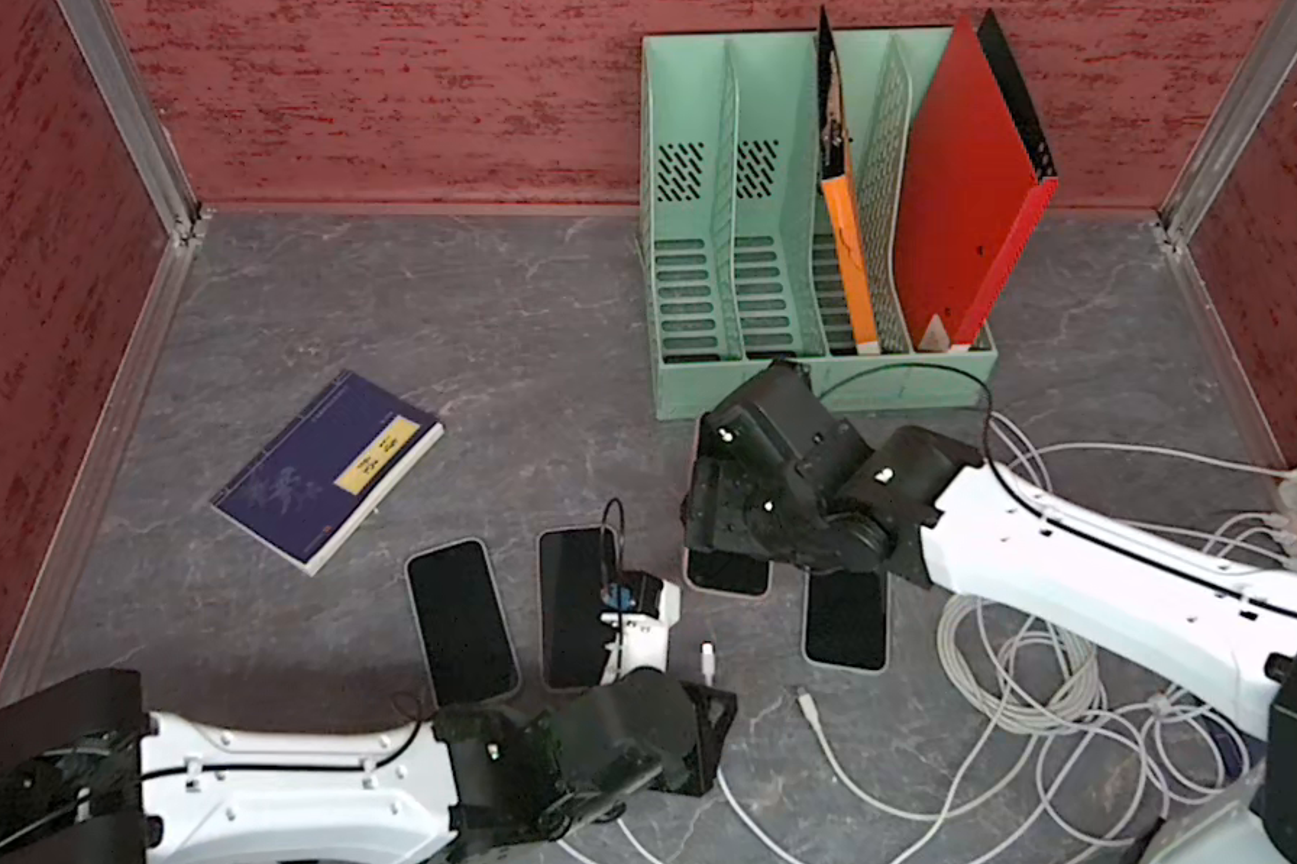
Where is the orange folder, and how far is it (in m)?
(831, 109), 0.901 m
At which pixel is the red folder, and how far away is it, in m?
(961, 181), 0.999 m
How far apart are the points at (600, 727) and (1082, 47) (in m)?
0.869
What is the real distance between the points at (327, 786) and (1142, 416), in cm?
86.9
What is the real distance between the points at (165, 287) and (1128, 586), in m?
1.078
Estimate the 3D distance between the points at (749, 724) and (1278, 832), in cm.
44.6
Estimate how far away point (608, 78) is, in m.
1.122
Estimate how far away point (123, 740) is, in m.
0.473
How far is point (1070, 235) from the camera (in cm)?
122.0
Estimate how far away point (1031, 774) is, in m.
0.837
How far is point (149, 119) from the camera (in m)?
1.139
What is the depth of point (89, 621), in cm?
92.4
